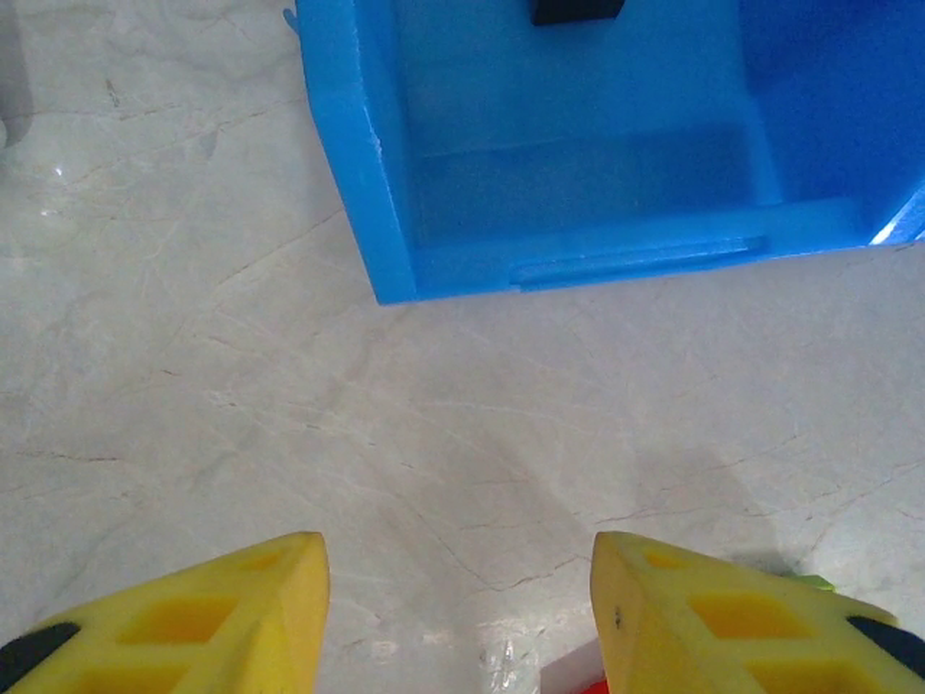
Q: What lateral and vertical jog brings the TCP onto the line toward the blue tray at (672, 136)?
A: The move is 81 mm to the right and 51 mm up.
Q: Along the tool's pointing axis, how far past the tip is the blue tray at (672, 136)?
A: Estimated 155 mm.
